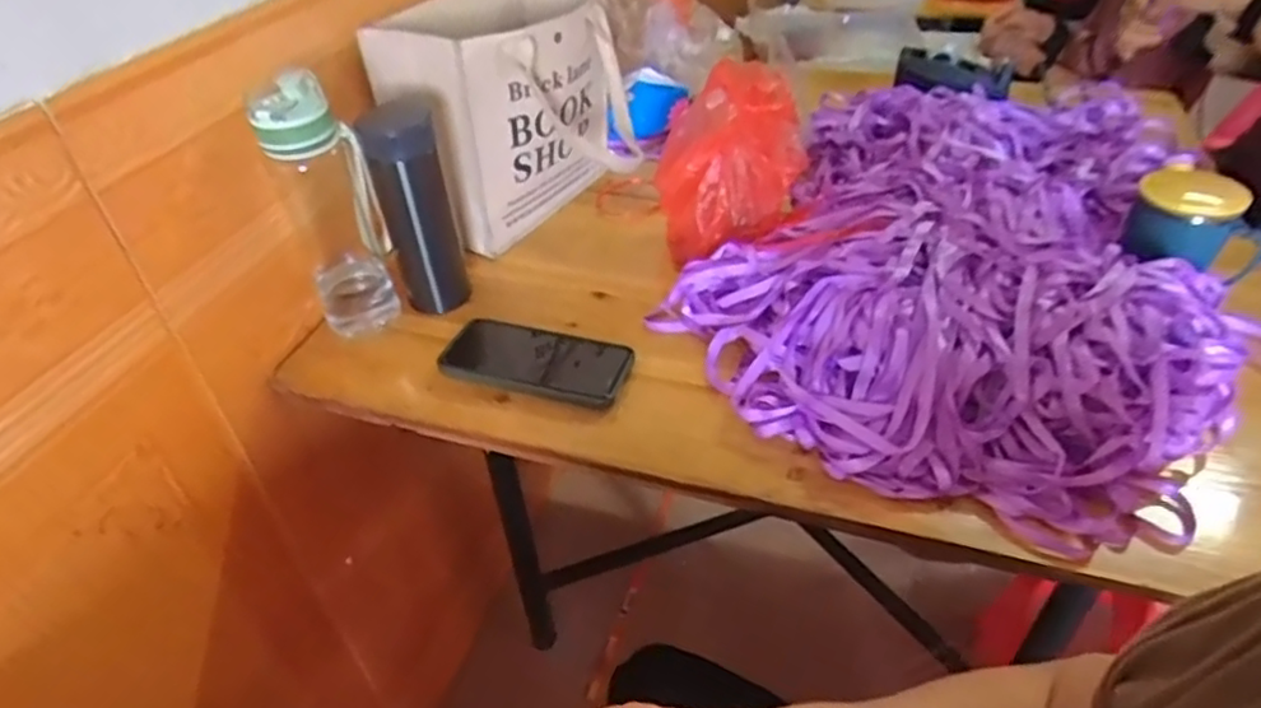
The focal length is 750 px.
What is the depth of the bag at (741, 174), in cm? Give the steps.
Opposite edges: (719, 60), (718, 247)
True size ≈ 18.8 cm
Size in the image = √((719 - 718)² + (247 - 60)²) = 187 px
Distance from the camera = focal length × true size / size in the image = 750 × 18.8 / 187 = 75.4 cm
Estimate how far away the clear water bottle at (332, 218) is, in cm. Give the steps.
Opposite edges: (279, 72), (379, 328)
True size ≈ 24.5 cm
Size in the image = √((379 - 279)² + (328 - 72)²) = 275 px
Distance from the camera = focal length × true size / size in the image = 750 × 24.5 / 275 = 66.8 cm
